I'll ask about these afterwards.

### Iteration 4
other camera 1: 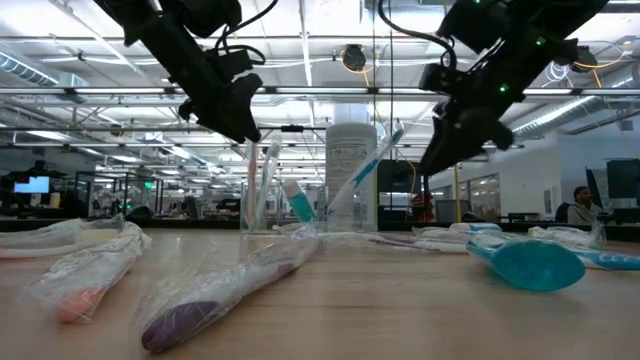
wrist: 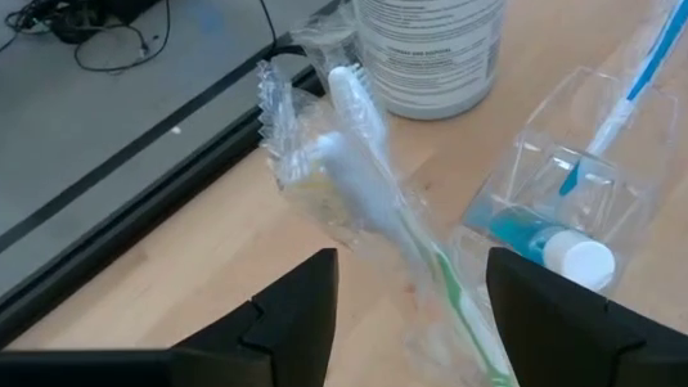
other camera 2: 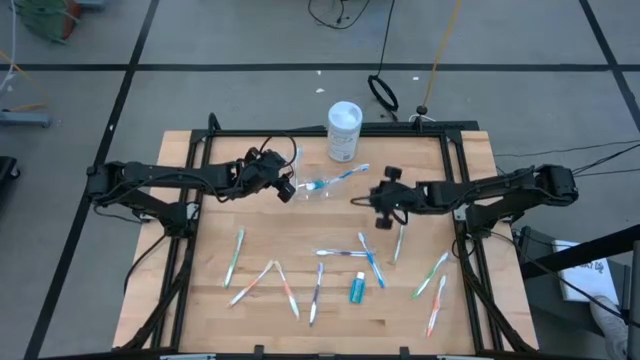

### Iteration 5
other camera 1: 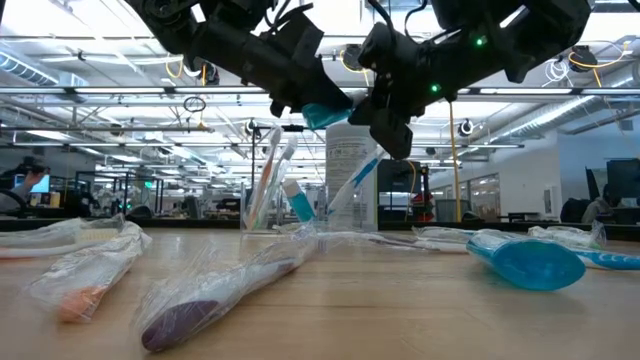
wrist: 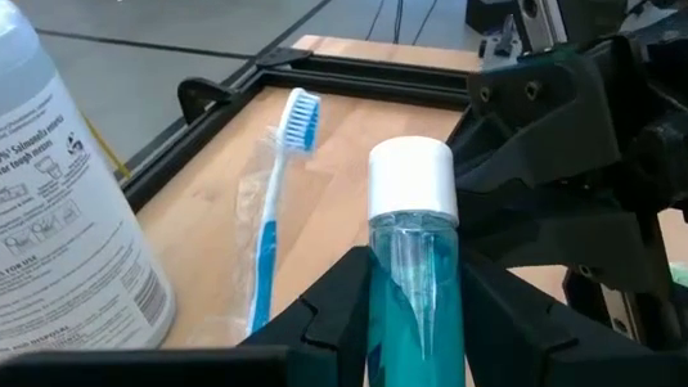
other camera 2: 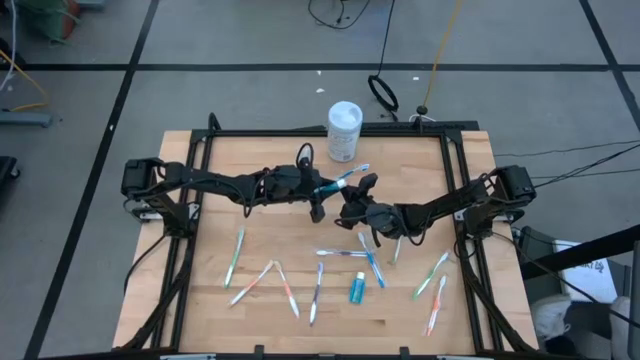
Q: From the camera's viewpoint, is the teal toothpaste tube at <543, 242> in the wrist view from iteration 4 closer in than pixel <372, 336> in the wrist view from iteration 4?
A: Yes.
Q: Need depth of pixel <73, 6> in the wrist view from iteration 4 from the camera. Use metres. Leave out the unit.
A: 2.123
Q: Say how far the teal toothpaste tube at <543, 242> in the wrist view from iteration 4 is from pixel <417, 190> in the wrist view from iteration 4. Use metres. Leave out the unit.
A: 0.115
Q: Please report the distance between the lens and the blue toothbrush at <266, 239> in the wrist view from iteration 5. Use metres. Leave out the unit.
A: 0.202
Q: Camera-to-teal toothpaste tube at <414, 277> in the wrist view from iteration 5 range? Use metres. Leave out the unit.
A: 0.088
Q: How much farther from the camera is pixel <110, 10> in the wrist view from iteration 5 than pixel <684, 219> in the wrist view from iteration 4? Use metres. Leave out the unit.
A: 3.346
